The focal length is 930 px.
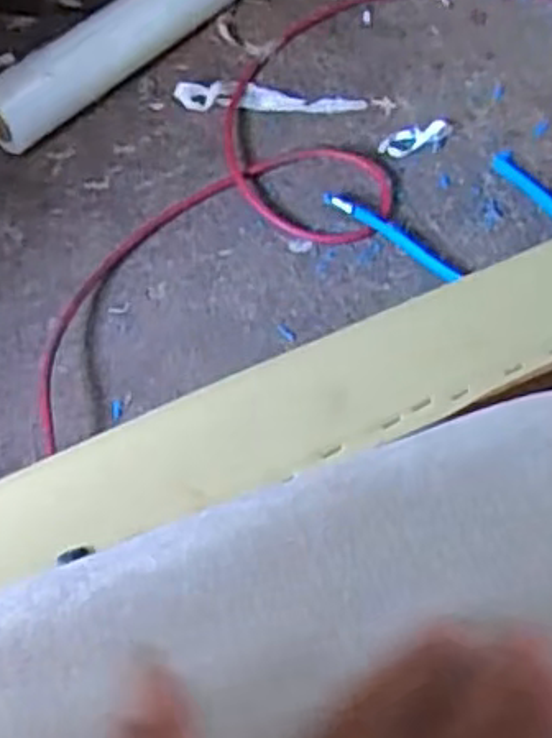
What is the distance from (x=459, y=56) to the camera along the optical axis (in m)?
1.557

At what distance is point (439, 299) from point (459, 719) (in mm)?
242

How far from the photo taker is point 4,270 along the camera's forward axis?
4.404 feet

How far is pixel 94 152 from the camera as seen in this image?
1.449 m

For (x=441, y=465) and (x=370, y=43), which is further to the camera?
(x=370, y=43)

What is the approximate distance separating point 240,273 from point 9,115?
1.444ft

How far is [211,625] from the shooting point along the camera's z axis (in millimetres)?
330

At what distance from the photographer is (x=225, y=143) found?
1.438m

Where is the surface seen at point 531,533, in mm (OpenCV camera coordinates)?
(96, 61, 346)

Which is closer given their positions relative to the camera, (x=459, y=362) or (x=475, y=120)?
(x=459, y=362)

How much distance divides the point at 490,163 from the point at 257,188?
36.4 cm

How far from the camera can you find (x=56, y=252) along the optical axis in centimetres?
135.7

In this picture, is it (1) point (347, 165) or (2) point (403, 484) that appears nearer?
(2) point (403, 484)

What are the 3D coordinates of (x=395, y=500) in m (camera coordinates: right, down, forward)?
(0.045, 0.049, 0.352)

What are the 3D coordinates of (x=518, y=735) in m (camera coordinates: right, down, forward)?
(0.078, 0.118, 0.301)

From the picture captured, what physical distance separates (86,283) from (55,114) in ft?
0.934

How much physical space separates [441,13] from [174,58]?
0.473m

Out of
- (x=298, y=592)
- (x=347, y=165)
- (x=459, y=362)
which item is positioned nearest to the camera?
(x=298, y=592)

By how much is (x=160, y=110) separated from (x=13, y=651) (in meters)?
1.286

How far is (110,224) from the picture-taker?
54.15 inches

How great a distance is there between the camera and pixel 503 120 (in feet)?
4.750

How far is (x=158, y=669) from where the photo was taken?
1.011 feet

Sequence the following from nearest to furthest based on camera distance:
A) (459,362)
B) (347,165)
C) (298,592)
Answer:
(298,592), (459,362), (347,165)
